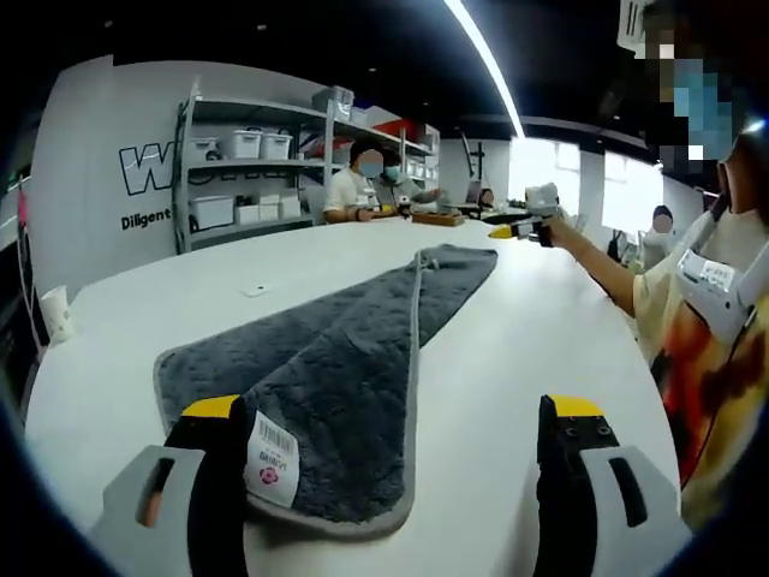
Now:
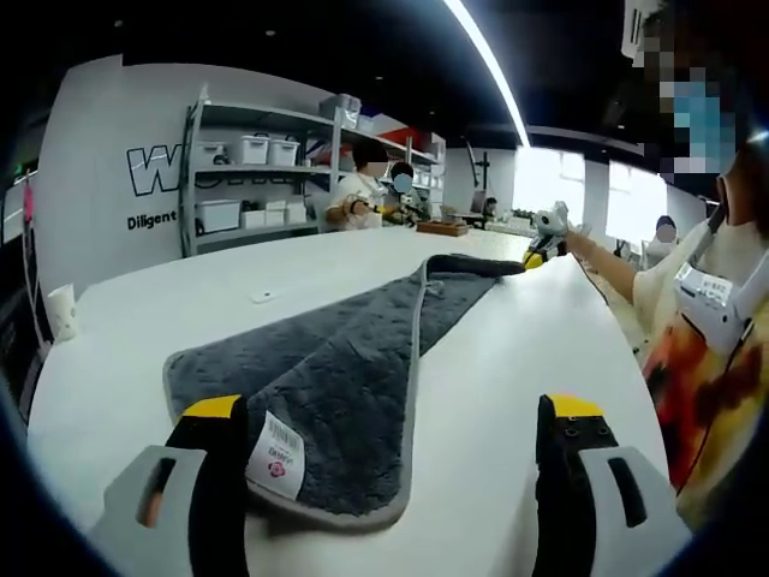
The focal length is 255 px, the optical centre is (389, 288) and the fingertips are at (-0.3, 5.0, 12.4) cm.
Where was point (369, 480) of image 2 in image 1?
[371, 483]
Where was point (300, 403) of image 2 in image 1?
[295, 400]
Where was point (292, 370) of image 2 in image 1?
[285, 366]
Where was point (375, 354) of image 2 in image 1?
[373, 346]
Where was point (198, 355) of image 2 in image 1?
[190, 352]
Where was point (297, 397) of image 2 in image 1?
[291, 394]
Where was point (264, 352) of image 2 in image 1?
[258, 347]
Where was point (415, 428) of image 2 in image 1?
[417, 424]
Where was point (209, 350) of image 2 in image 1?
[201, 347]
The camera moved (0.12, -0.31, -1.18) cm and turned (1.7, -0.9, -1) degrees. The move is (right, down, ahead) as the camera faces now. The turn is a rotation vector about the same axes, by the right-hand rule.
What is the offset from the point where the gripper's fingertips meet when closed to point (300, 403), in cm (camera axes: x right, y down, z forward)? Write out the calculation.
Match in image 1: (295, 400)
Lens distortion: too large to triangulate
Estimated depth ≈ 16.9 cm
Right of the camera ≈ -6.6 cm
Down from the camera ≈ 8.6 cm
Offset = (right, down, depth) − fingertips = (-6.6, 8.6, 16.9) − (-0.3, 5.0, 12.4) = (-6.3, 3.6, 4.5) cm
Between the fingers? no
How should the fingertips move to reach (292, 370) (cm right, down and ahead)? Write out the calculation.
Match in image 1: (285, 366)
Lens distortion: small
With the camera's turn undone = (285, 366) rotated by (-1.7, 0.9, 1) degrees = (287, 372)
Parallax in x = 287 − 292 = -5 px, too small to triangulate
Estimated depth ≈ 19.6 cm
Right of the camera ≈ -8.2 cm
Down from the camera ≈ 6.9 cm
Offset = (right, down, depth) − fingertips = (-8.2, 6.9, 19.6) − (-0.3, 5.0, 12.4) = (-7.9, 1.9, 7.2) cm
Between the fingers? no
